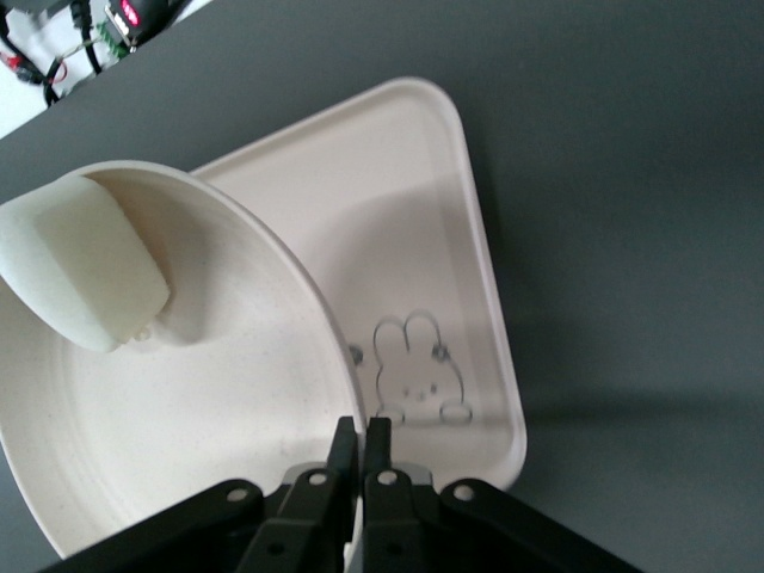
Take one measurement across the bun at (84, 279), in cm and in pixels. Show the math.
Physical size ≈ 6.3 cm
Opposite edges: (29, 194), (124, 341)
Size in pixels = √((124 − 29)² + (341 − 194)²) = 175 px
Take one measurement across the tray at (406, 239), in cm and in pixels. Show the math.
Physical size ≈ 20.7 cm
Opposite edges: (310, 119), (525, 426)
Size in pixels = √((525 − 310)² + (426 − 119)²) = 375 px
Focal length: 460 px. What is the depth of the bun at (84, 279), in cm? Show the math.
Depth = focal length × physical size ÷ size in pixels = 460 × 6.3 ÷ 175 = 16.6 cm
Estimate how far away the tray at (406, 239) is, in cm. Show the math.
Depth = focal length × physical size ÷ size in pixels = 460 × 20.7 ÷ 375 = 25.4 cm
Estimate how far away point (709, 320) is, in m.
0.197
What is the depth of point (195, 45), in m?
0.317
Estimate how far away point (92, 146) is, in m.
0.376
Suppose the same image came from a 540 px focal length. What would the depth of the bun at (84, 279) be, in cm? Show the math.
Depth = focal length × physical size ÷ size in pixels = 540 × 6.3 ÷ 175 = 19.4 cm
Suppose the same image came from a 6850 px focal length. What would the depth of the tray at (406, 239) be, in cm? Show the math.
Depth = focal length × physical size ÷ size in pixels = 6850 × 20.7 ÷ 375 = 378.1 cm
